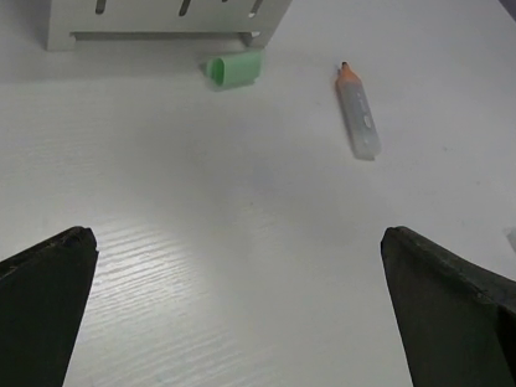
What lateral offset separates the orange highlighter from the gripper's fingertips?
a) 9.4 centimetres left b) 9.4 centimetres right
b)
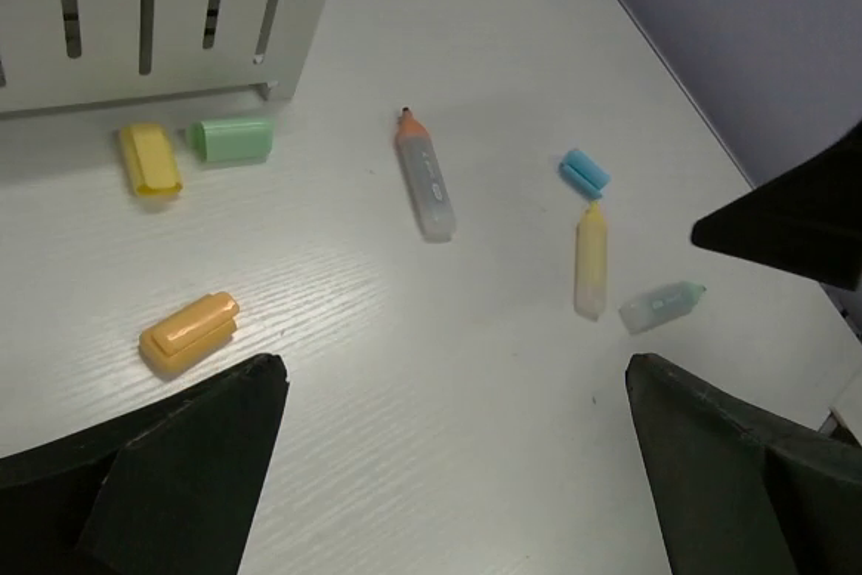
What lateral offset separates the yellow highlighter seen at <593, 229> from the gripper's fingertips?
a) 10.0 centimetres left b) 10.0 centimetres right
b)
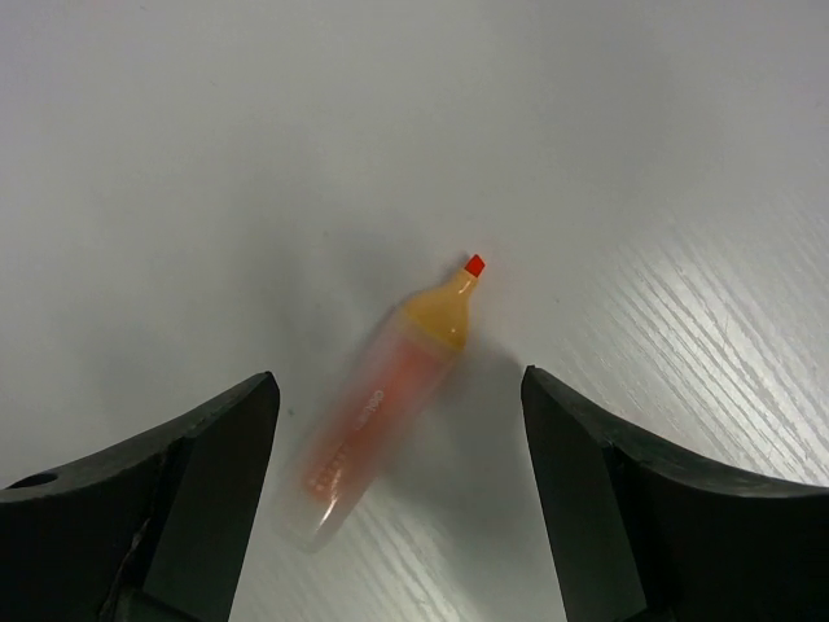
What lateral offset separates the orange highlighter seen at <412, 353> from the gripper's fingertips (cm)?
0.4 centimetres right
